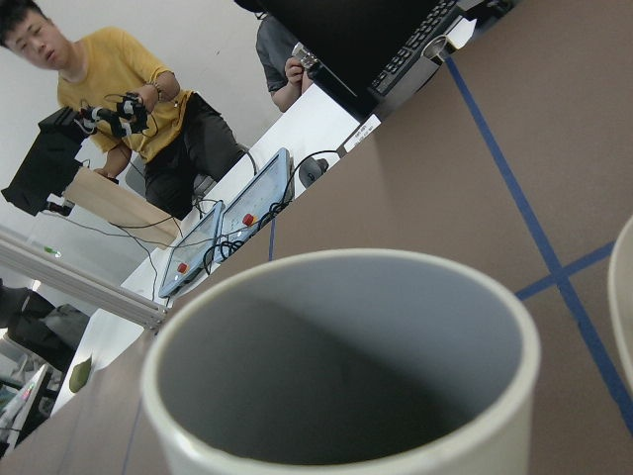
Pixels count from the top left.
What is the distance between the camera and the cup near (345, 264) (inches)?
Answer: 5.5
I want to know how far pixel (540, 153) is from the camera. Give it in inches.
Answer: 17.4
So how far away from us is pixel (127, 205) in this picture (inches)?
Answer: 64.8
